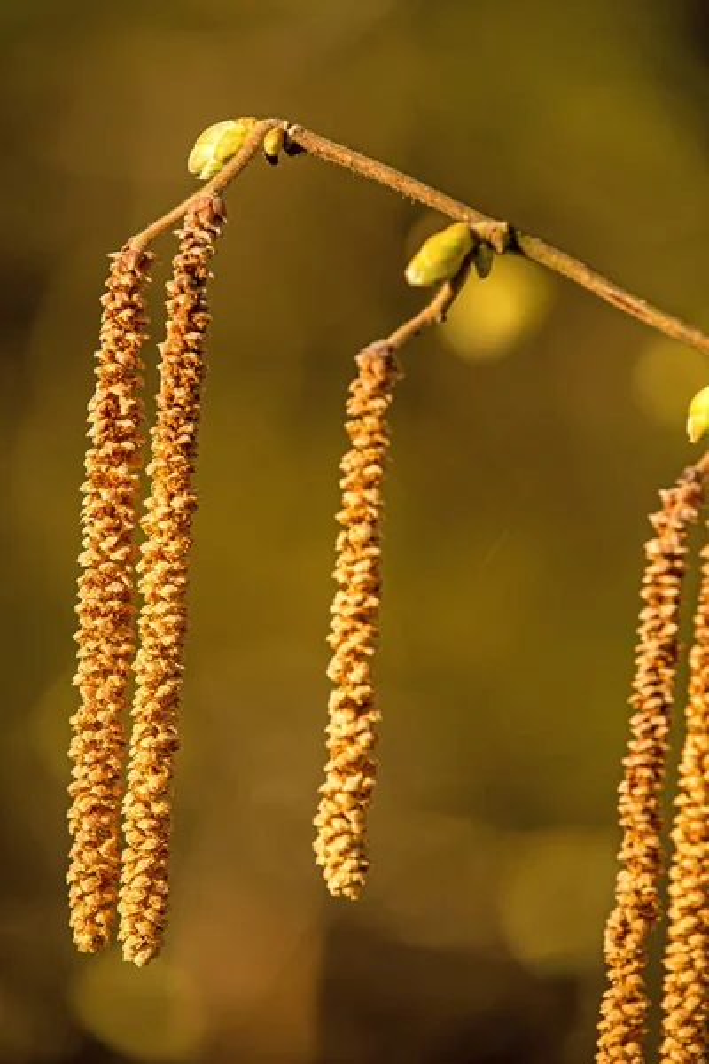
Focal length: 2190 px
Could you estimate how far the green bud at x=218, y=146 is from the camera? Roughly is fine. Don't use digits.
Nineteen centimetres.
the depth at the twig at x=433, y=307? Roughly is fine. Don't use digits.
Seventeen centimetres.
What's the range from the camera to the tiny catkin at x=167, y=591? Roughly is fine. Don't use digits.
Eighteen centimetres.
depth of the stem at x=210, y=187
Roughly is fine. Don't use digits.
Eighteen centimetres.
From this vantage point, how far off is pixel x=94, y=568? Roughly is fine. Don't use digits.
Nineteen centimetres.
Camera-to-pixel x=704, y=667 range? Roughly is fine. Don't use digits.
Seventeen centimetres.
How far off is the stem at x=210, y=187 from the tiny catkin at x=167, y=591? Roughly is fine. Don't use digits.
Three centimetres.
